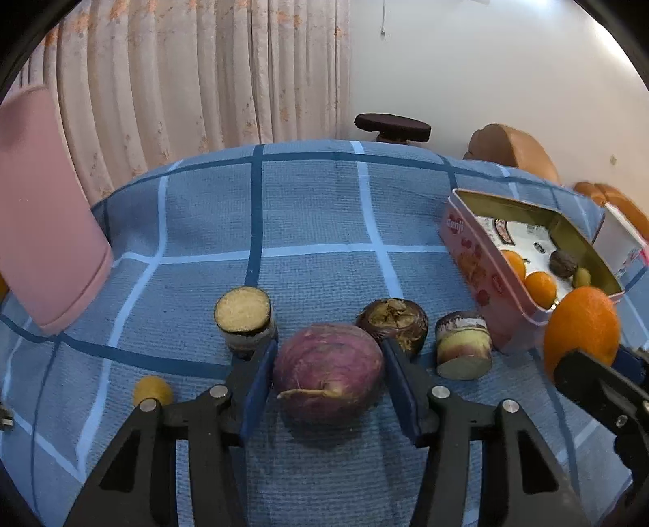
Estimate, in the real 3D scene, the distance from the surface at <336, 417> to the purple root located at <328, 369>. Use a full sentence.
As the crow flies, the surface at <336, 417> to the purple root located at <328, 369> is 2.2 centimeters.
The surface at <339, 122> to the surface at <240, 299>, how far? Use a full sentence.
In the real scene, the surface at <339, 122> and the surface at <240, 299> are separated by 234.7 centimeters, point to point.
Compare the depth of the purple root located at <328, 369> and the surface at <339, 122>; which is closer to the camera? Use a full sentence.
Between the purple root located at <328, 369> and the surface at <339, 122>, the lens is nearest to the purple root located at <328, 369>.
which is nearer, the surface at <336, 417> or the surface at <392, 135>
Use a full sentence.
Comparing how far the surface at <336, 417> and the surface at <392, 135> are from the camera, the nearer is the surface at <336, 417>.
So how far away from us is the surface at <329, 97> in this picture? Use a full sentence.
The z-distance from the camera to the surface at <329, 97> is 166.2 centimeters.
